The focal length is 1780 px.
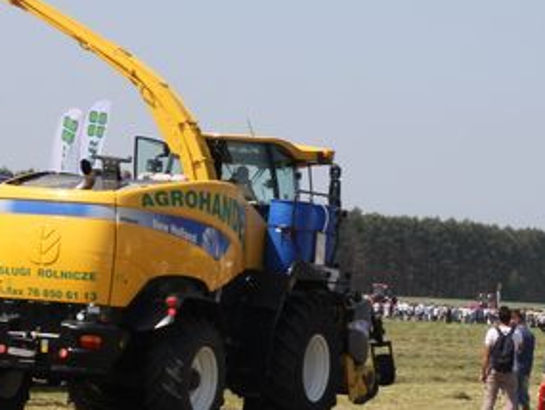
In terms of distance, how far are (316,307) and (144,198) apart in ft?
10.4

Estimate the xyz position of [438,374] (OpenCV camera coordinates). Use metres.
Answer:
(4.07, 4.14, 43.34)

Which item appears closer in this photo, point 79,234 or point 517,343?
point 79,234

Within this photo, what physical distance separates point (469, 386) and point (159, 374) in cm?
2008

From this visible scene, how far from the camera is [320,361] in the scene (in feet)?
67.8

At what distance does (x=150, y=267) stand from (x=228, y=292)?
6.08 feet

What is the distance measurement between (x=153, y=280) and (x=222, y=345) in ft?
4.20

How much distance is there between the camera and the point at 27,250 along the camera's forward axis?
718 inches

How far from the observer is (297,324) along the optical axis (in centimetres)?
2005

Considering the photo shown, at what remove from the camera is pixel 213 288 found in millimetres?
19087

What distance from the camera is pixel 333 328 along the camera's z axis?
20.8m

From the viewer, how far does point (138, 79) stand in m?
21.4

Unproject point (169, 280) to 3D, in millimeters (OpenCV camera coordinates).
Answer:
(-1068, 786, 18573)

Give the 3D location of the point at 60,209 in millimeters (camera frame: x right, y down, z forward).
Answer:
(-2128, 52, 18114)

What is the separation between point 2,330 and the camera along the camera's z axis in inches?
721

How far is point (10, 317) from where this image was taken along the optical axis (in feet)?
60.2

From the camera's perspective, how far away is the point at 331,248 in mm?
21047

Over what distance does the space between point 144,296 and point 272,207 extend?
8.55 ft

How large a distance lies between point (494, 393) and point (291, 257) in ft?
10.8

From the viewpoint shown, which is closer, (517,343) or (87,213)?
(87,213)
